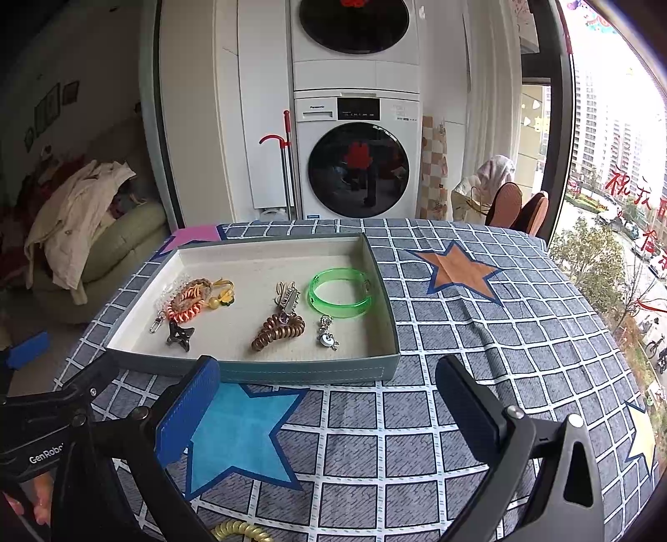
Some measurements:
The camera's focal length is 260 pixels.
pixel (160, 295) camera depth: 30 centimetres.
distance camera to pixel (282, 229): 44 centimetres.
depth to pixel (351, 477): 14 centimetres.
pixel (437, 468) distance to camera: 14 centimetres.
lens-to-pixel (475, 218) distance: 87 centimetres.
straight-line distance pixel (247, 163) to pixel (475, 218): 109 centimetres.
pixel (293, 200) distance from viewpoint: 106 centimetres.
